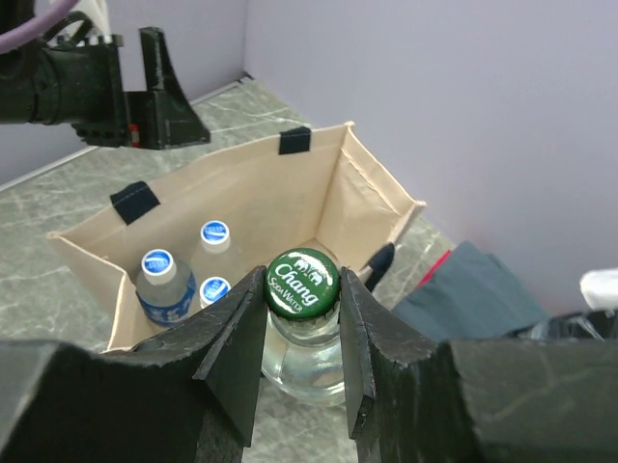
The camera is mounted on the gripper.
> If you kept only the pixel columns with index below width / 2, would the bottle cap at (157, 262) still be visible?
yes
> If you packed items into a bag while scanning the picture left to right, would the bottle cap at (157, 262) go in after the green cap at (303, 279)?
no
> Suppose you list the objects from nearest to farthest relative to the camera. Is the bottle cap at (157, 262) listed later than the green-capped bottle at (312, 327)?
yes
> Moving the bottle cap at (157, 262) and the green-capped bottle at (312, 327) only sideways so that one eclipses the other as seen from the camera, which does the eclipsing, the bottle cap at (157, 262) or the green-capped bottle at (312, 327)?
the green-capped bottle
